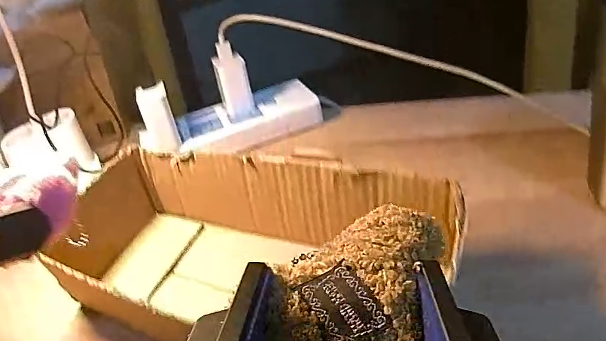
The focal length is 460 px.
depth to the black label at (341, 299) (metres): 0.112
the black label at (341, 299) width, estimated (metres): 0.014
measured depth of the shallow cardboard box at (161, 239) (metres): 0.348
